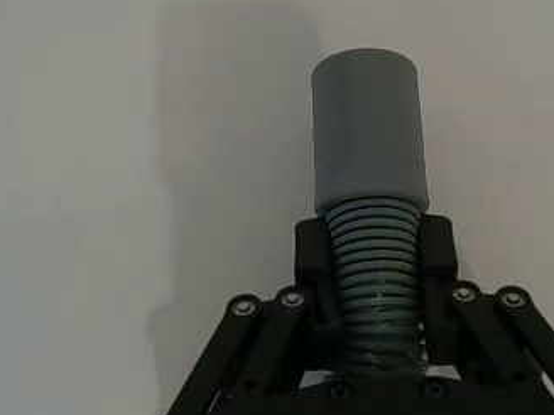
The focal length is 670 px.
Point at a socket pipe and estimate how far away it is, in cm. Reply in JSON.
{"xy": [370, 134], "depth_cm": 17.5}
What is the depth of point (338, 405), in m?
0.114
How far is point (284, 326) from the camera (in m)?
0.149
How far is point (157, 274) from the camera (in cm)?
18.8
